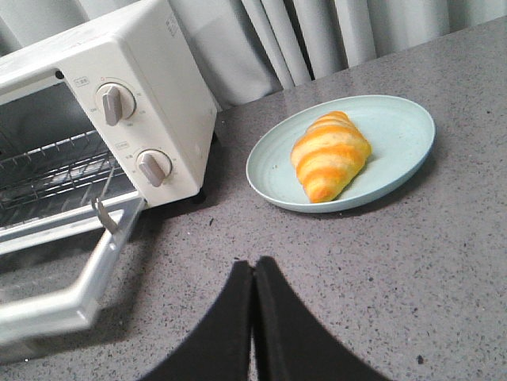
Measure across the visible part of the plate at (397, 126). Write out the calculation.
Actual size ≈ 19.4 cm
Edge pixels: (250, 184), (433, 123)
Size in the image = √((433 - 250)² + (184 - 123)²) = 193 px
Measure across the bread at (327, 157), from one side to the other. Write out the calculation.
Actual size ≈ 6.9 cm
Edge pixels: (303, 135), (351, 179)
Size in the image = √((351 - 303)² + (179 - 135)²) = 65 px
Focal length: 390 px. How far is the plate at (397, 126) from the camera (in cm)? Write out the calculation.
Depth = focal length · actual size / size in the image = 390 · 19.4 / 193 = 39.2 cm
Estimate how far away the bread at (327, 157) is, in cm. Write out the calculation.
Depth = focal length · actual size / size in the image = 390 · 6.9 / 65 = 41.4 cm
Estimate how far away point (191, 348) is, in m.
0.070
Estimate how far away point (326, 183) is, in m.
0.368
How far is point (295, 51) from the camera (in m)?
0.609
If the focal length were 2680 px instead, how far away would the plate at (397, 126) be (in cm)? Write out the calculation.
Depth = focal length · actual size / size in the image = 2680 · 19.4 / 193 = 269.4 cm
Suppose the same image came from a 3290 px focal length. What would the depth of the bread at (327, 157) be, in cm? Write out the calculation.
Depth = focal length · actual size / size in the image = 3290 · 6.9 / 65 = 349.2 cm
